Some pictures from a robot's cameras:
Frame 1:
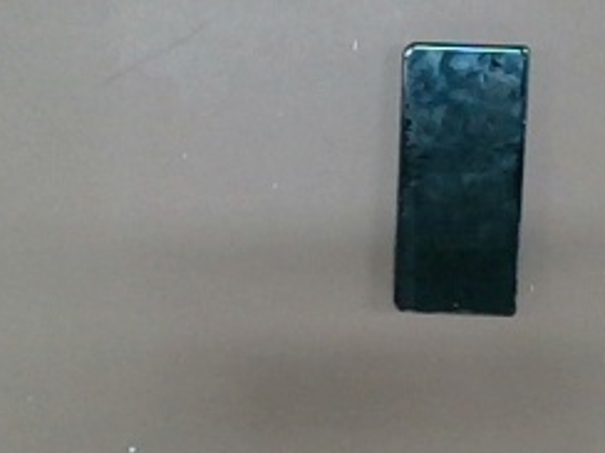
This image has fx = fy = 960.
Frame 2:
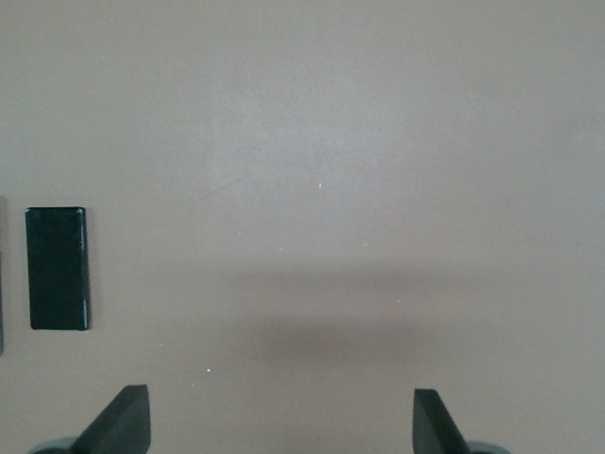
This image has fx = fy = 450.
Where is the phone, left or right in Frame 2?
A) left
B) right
A
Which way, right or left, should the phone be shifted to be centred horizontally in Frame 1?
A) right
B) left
B
